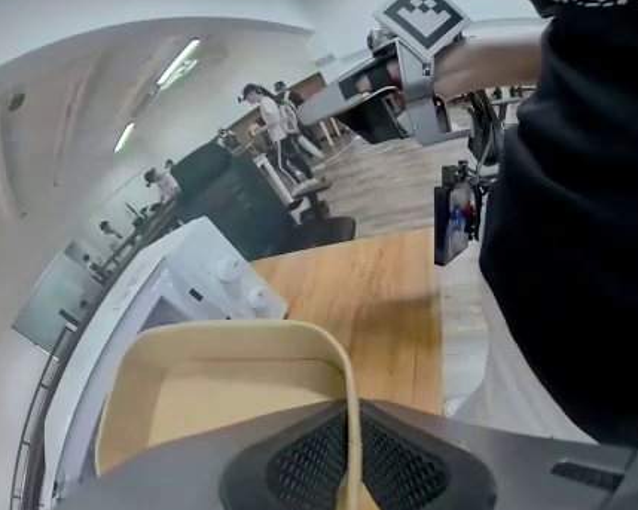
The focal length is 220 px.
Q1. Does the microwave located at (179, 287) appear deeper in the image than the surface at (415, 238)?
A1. no

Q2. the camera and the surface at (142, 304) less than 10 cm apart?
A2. no

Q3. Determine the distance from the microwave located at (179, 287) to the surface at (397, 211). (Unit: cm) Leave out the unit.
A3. 186.8

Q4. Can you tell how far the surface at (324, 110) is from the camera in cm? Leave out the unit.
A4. 21.1

